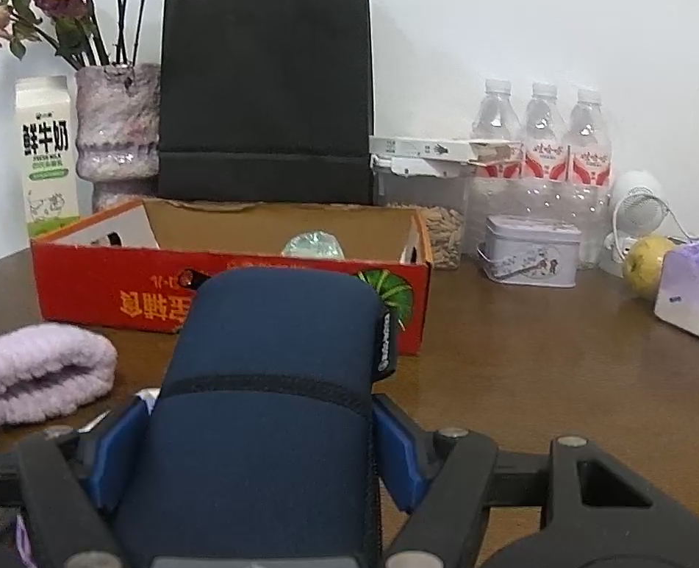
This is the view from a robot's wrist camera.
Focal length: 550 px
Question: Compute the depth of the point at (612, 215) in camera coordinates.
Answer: 59.6cm

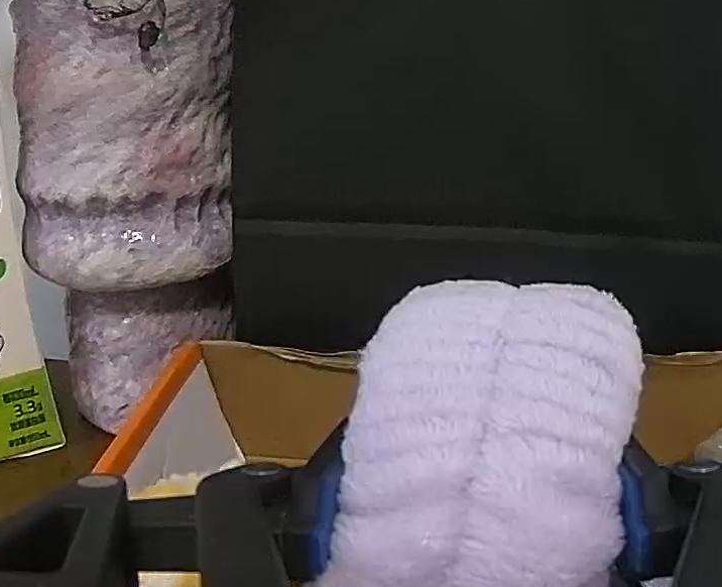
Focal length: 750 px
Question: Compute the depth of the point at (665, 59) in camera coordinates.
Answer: 29.6cm

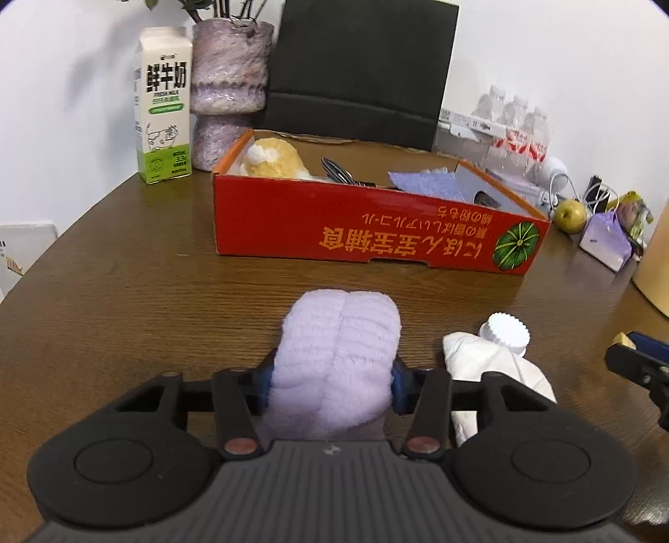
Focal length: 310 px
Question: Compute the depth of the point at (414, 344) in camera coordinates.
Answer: 20.2cm

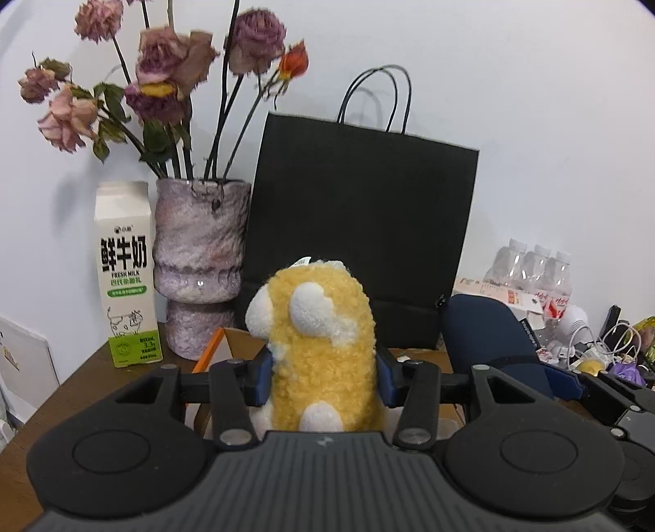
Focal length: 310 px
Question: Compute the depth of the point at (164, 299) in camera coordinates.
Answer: 39.0cm

